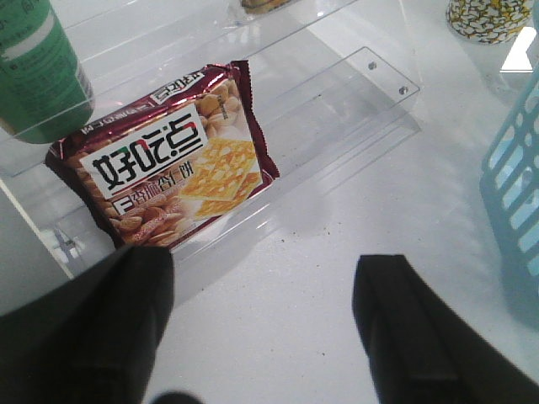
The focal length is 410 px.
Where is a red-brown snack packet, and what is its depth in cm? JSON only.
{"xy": [160, 167], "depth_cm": 28.3}
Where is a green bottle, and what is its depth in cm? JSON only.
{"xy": [44, 82], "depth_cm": 24.9}
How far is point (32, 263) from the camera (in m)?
0.348
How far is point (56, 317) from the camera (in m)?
0.075
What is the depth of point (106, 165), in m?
0.261
